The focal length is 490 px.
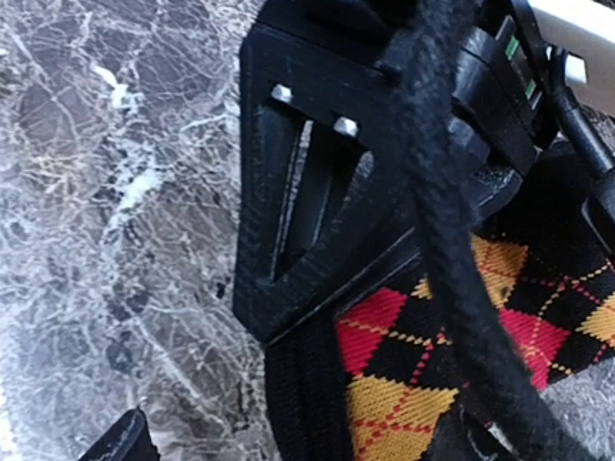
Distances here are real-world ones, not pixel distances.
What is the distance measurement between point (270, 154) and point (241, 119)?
0.011 m

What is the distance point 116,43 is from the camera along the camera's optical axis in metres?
0.186

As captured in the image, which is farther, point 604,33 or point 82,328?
point 82,328

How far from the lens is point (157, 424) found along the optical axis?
0.128m

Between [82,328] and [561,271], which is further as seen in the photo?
[561,271]

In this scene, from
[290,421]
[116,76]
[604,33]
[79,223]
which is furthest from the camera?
[116,76]

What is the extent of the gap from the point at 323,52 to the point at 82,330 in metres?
0.104

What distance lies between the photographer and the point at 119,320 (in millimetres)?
138

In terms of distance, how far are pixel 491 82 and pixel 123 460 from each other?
96 mm

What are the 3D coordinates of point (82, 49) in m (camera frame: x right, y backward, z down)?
(-0.095, -0.180, -0.075)

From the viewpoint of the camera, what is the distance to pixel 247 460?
130 millimetres

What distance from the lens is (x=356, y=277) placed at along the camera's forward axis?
0.126 meters

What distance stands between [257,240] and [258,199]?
0.035 feet

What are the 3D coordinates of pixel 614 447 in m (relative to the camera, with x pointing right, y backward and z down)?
(0.128, -0.164, 0.093)

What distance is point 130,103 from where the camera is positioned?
175 mm

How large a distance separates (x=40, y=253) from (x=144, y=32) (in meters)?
0.110

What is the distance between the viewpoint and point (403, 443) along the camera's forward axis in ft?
0.456

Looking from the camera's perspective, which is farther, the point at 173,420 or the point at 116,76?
the point at 116,76

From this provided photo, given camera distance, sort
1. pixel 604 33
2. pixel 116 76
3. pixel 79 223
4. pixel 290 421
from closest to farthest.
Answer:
pixel 604 33, pixel 290 421, pixel 79 223, pixel 116 76

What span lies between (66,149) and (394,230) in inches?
4.77

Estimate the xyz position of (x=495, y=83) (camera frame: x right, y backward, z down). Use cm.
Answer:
(3.5, -8.4, -2.7)

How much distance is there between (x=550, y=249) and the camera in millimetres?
190

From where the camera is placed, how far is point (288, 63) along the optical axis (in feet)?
0.347
